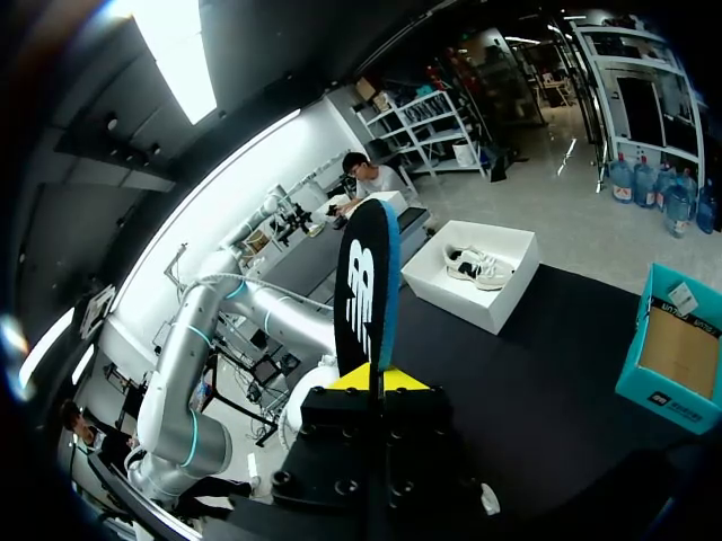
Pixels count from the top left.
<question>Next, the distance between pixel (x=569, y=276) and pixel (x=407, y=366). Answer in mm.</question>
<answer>Roughly 597 mm.</answer>
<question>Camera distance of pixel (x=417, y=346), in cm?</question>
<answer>It's 74.0 cm away.</answer>
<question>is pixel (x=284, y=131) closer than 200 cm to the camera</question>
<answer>No.</answer>
